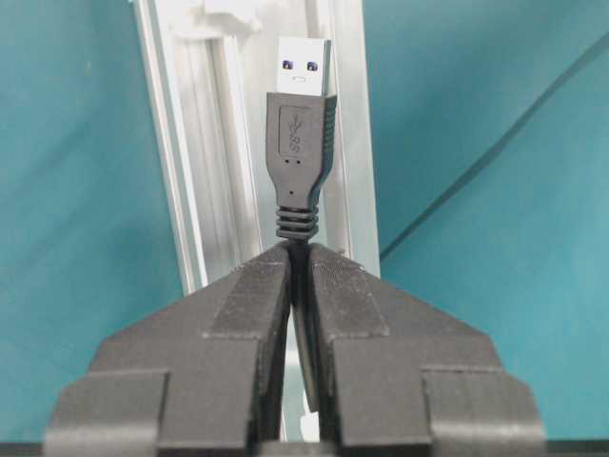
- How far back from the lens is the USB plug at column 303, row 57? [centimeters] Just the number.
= 14.2
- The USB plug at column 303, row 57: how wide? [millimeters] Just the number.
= 12
